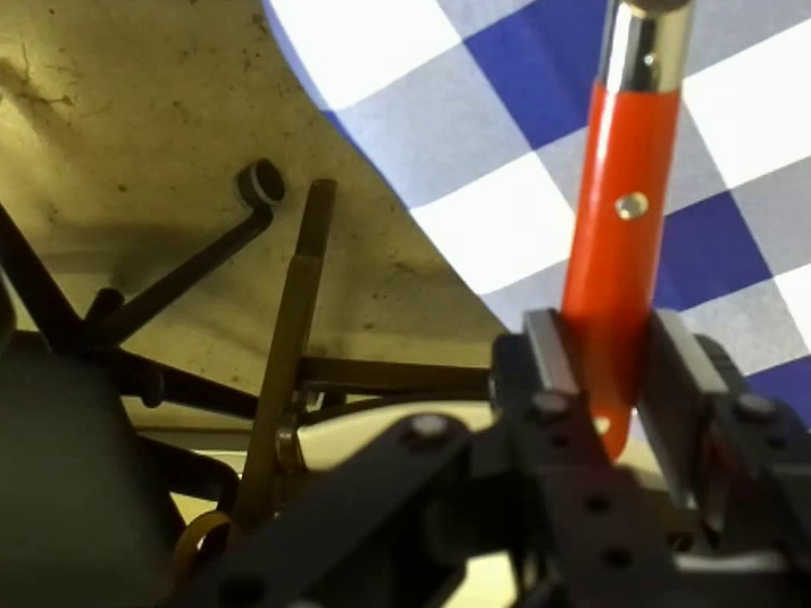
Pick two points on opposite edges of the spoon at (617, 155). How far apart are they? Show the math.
Physical span ~ 1.4 cm
Edge pixels: (587, 151), (671, 163)
Span in pixels = sqrt((671 - 587)**2 + (163 - 151)**2) = 85 px
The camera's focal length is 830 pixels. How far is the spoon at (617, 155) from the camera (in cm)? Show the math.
Distance = focal length * physical span / span in pixels = 830 * 1.4 / 85 = 13.7 cm
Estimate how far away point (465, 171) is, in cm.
25.5
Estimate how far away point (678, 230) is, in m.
0.267
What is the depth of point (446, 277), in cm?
137.5
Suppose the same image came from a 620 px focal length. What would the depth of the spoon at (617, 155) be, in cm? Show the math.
Distance = focal length * physical span / span in pixels = 620 * 1.4 / 85 = 10.2 cm
